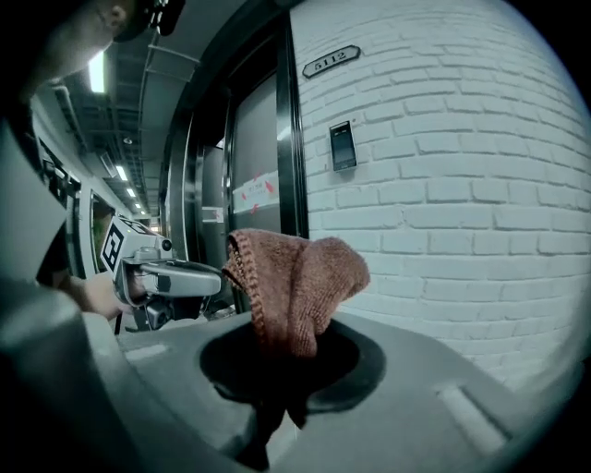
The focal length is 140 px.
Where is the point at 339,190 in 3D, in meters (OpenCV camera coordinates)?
(0.132, -0.138, 0.410)

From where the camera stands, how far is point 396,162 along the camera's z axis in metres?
0.301

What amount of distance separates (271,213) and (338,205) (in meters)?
0.521

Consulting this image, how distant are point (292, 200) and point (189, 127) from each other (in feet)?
8.761

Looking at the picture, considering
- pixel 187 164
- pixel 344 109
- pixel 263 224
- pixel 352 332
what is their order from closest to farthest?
pixel 352 332 < pixel 344 109 < pixel 263 224 < pixel 187 164

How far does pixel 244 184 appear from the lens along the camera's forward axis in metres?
1.035

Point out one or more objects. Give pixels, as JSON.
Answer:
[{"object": "reddish-brown cloth", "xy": [295, 276]}, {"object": "number plate", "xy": [330, 59]}]

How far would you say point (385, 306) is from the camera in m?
0.349

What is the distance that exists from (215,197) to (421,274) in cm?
220.8

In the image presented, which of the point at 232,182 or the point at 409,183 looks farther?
the point at 232,182

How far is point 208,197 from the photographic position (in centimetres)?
173.2

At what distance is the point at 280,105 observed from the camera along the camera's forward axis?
0.464 metres

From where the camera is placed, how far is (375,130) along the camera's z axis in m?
0.317

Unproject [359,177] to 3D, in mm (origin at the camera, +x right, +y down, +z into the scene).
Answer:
(183, -168, 368)

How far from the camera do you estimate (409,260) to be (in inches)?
12.12

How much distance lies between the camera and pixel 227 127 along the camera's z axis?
1.053 meters

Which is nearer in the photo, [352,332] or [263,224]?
[352,332]

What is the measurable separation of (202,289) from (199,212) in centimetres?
200.6
